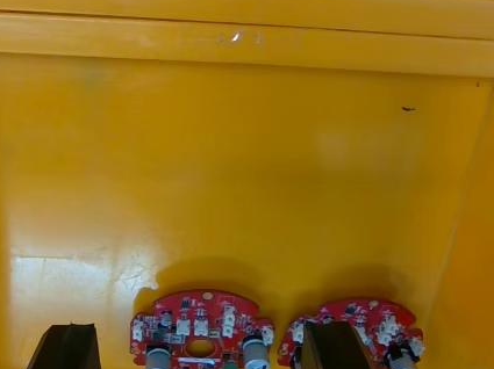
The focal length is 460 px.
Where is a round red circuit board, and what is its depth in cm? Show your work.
Location: (221, 325)
Opposite edges: (130, 335), (273, 335)
Size in the image = 273 − 130 = 143 px
Actual size ≈ 9.1 cm
Depth = focal length × actual size / size in the image = 460 × 9.1 / 143 = 29.3 cm
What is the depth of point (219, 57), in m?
0.177
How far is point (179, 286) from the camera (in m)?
0.288
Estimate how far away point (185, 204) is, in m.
0.269
